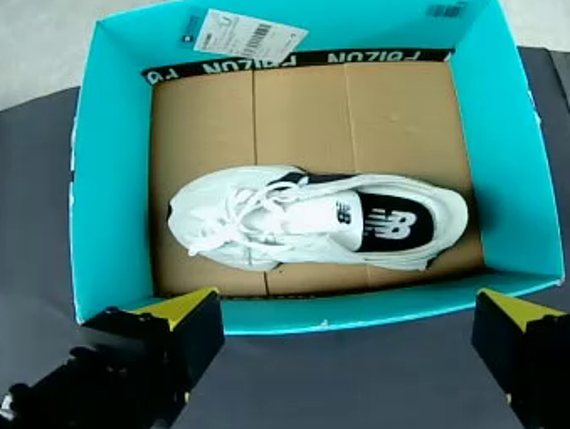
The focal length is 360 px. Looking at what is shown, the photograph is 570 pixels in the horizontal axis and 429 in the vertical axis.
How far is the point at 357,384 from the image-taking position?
1.226 ft

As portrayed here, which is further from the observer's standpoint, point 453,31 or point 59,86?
point 59,86

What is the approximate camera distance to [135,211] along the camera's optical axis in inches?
14.80

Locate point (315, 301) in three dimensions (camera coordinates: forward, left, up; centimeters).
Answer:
(34.4, -2.8, -8.7)

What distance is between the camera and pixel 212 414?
387 mm

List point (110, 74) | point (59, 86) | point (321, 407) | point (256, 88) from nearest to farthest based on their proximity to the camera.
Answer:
point (110, 74)
point (321, 407)
point (256, 88)
point (59, 86)

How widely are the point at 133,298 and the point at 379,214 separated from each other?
271mm

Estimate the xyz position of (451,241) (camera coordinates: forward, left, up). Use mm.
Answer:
(292, -148, -27)

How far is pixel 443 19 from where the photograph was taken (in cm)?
29.9

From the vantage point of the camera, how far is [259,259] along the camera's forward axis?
0.334 metres

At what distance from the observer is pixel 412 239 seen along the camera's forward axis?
331 mm

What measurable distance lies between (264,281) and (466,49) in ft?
1.159

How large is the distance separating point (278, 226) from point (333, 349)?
6.71 inches

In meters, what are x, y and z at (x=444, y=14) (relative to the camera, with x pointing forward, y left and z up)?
(0.290, -0.158, 0.203)

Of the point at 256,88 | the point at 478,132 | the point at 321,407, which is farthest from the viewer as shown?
the point at 256,88

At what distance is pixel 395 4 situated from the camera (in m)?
0.282

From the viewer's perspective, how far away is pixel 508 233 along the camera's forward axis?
11.91 inches

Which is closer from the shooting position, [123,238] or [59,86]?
[123,238]

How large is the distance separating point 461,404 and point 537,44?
1548mm

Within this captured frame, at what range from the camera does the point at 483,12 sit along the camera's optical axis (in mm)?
274

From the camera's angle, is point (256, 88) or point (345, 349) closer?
point (345, 349)

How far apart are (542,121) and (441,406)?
40.5 centimetres

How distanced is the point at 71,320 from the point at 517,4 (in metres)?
1.922
